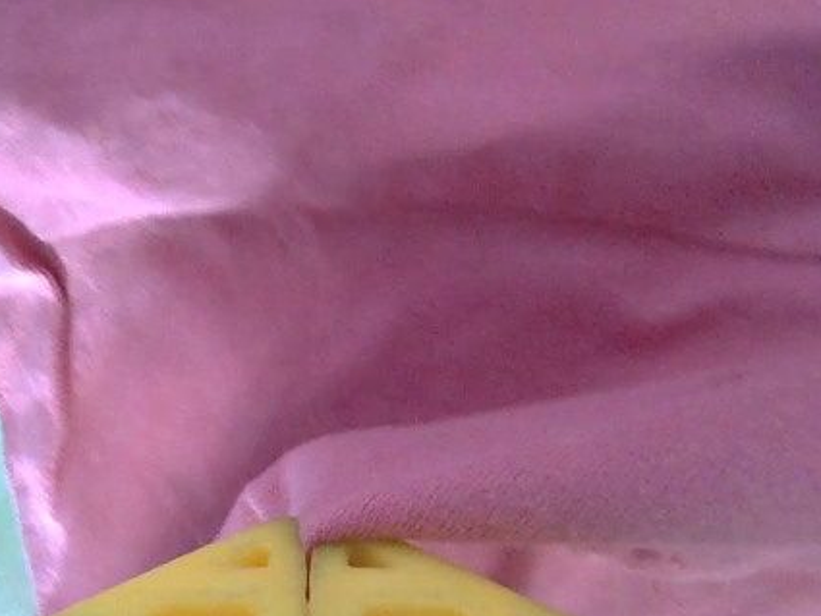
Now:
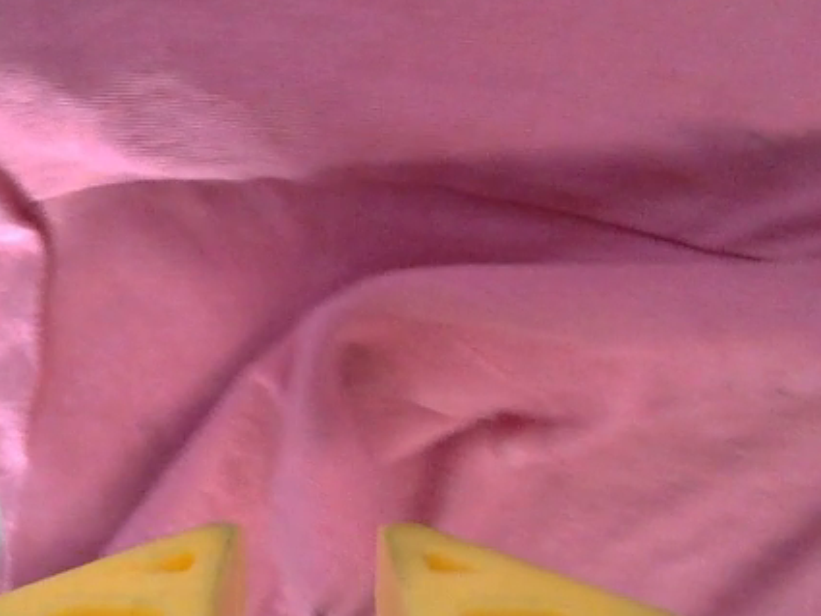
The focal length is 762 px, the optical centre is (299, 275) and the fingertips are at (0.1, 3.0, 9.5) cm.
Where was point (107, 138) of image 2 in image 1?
[110, 172]
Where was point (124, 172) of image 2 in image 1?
[137, 208]
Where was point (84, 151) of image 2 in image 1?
[87, 188]
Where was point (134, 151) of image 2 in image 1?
[143, 185]
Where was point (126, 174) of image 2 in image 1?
[139, 210]
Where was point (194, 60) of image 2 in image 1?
[200, 76]
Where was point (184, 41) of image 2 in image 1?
[189, 54]
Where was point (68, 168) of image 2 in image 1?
[74, 207]
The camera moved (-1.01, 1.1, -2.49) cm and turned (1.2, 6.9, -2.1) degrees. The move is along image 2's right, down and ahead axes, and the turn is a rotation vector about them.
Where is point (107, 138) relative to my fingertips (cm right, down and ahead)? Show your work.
In image 1: (110, 172)
Lens distortion: small
Corrected for the turn = (110, 172) rotated by (-1.2, -6.9, 2.1) degrees = (14, 176)
Shift in x = 14 - 107 = -93 px
Pixels from centre = 14 - 299 = -285 px
Depth = (focal length * move right - pixels from centre * move ahead) / shift = (762 * (-1.01) - (-285) * (-2.49)) / (-93) = (-769.62 - 709.65) / (-93) = -1479.27 / (-93) = 15.9 cm
Right of the camera = (x - centre x) * depth / focal length = (107 - 299) * 15.9 / 762 = -4.0 cm
Down from the camera = (y - centre y) * depth / focal length = (138 - 275) * 15.9 / 762 = -2.9 cm
From the fingertips = (right, down, depth) - fingertips = (-4.0, -2.9, 15.9) - (0.1, 3.0, 9.5) = (-4.1, -5.9, 6.4) cm
If I closed now, would that point be between the fingertips? no
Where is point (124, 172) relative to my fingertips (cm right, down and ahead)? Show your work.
In image 1: (137, 208)
Lens distortion: small
Corrected for the turn = (137, 208) rotated by (-1.2, -6.9, 2.1) degrees = (41, 214)
Shift in x = 41 - 124 = -83 px
Pixels from centre = 41 - 299 = -258 px
Depth = (focal length * move right - pixels from centre * move ahead) / shift = (762 * (-1.01) - (-258) * (-2.49)) / (-83) = (-769.62 - 642.42) / (-83) = -1412.04 / (-83) = 17.0 cm
Right of the camera = (x - centre x) * depth / focal length = (124 - 299) * 17.0 / 762 = -3.9 cm
Down from the camera = (y - centre y) * depth / focal length = (172 - 275) * 17.0 / 762 = -2.3 cm
From the fingertips = (right, down, depth) - fingertips = (-3.9, -2.3, 17.0) - (0.1, 3.0, 9.5) = (-4.0, -5.3, 7.5) cm
If I closed now, would that point be between the fingertips? no
